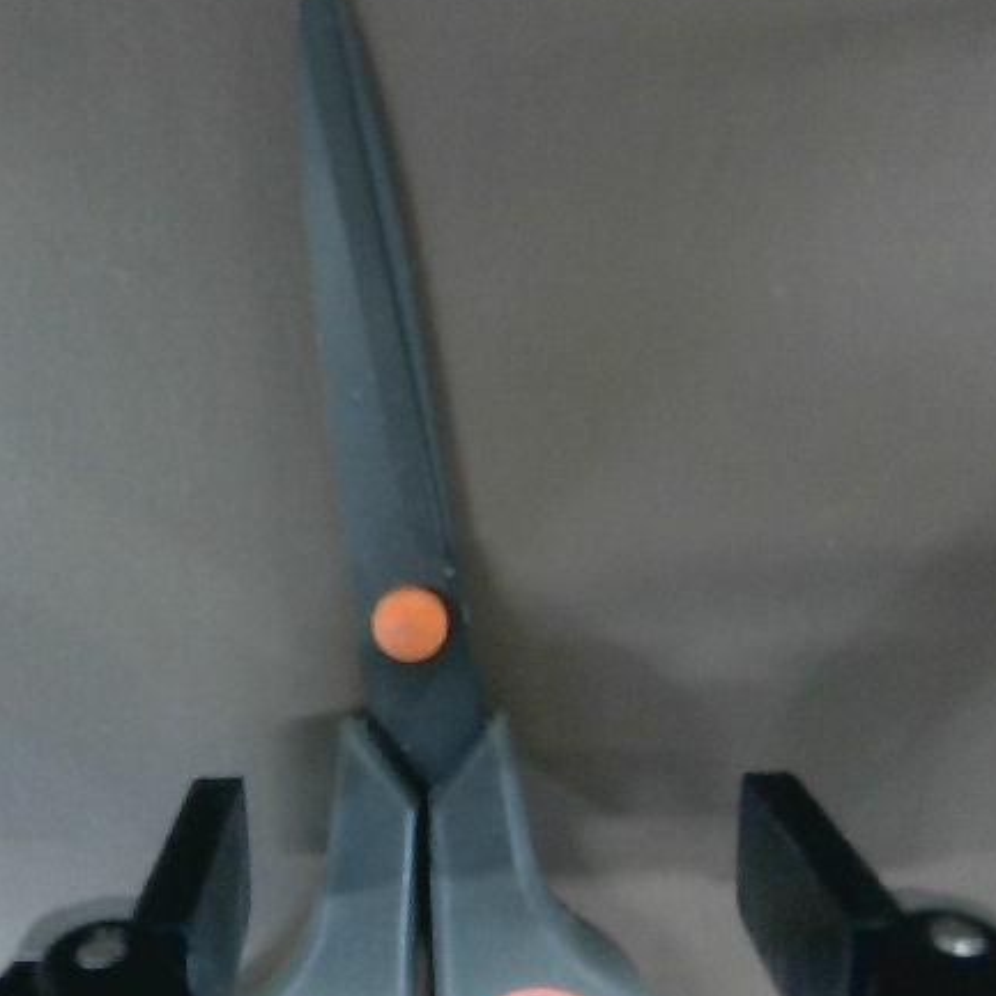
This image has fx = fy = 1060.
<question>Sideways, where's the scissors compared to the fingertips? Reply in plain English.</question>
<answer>From here, 0.3 in to the left.</answer>
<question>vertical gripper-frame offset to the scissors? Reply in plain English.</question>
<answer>A correction of 0.5 in up.</answer>
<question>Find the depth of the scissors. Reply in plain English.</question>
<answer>Roughly 5.6 in from the viewpoint.</answer>
